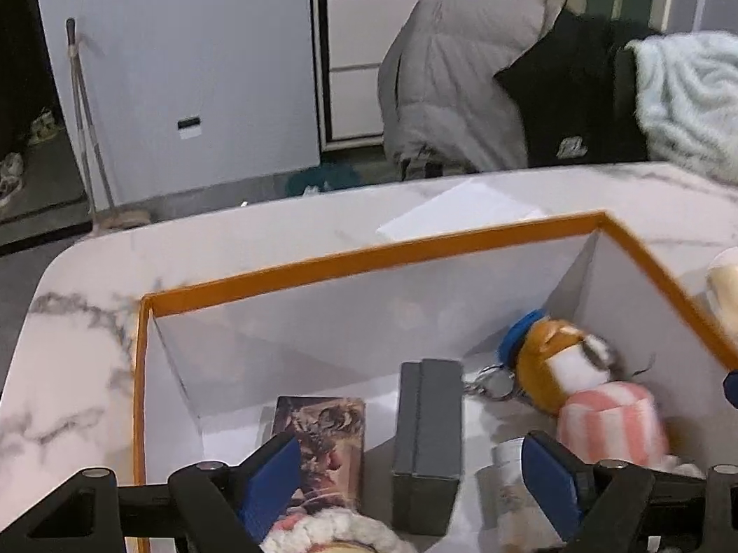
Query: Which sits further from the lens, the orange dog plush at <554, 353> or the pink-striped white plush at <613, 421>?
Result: The orange dog plush is deeper.
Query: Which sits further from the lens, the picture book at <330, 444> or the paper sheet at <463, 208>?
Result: The paper sheet is deeper.
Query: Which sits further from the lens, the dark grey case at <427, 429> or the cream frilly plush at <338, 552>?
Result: The dark grey case is deeper.
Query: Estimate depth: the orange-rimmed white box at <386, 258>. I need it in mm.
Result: Roughly 298 millimeters.
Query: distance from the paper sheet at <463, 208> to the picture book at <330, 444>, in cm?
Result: They're about 31.7 centimeters apart.
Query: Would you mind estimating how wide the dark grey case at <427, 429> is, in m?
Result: Close to 0.033 meters.
